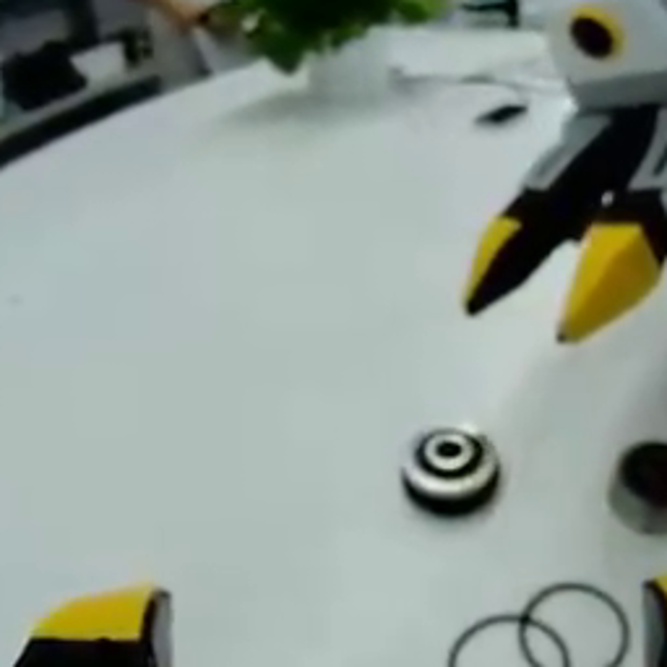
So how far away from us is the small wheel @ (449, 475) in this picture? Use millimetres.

Roughly 226 mm from the viewpoint.

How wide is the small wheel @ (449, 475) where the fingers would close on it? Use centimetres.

Close to 4.1 cm.

